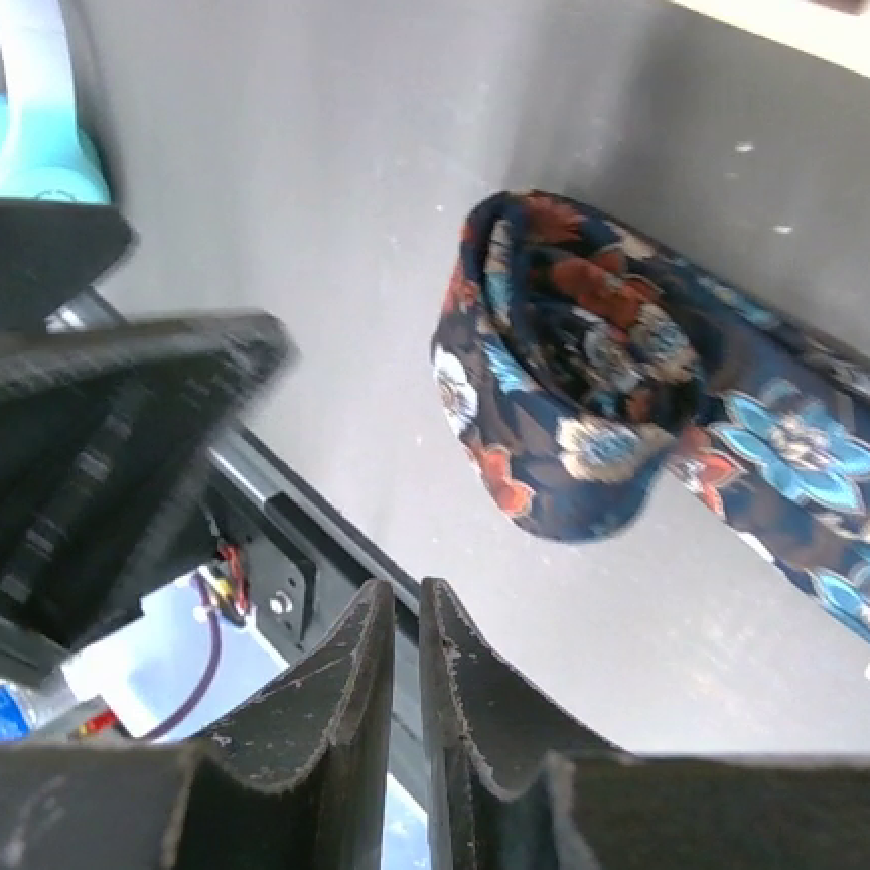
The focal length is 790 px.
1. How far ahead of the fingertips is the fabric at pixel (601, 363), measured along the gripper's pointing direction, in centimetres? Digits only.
8
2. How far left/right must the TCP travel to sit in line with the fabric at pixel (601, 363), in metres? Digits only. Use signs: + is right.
0.05
